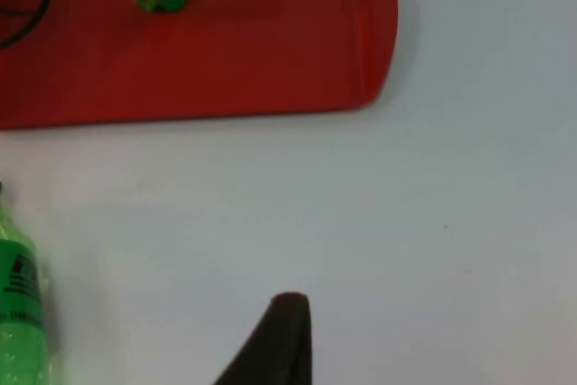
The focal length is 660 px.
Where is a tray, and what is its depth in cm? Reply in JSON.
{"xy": [254, 51], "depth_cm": 57.7}
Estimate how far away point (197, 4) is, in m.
0.62
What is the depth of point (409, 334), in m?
0.41
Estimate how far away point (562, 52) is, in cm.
56.8
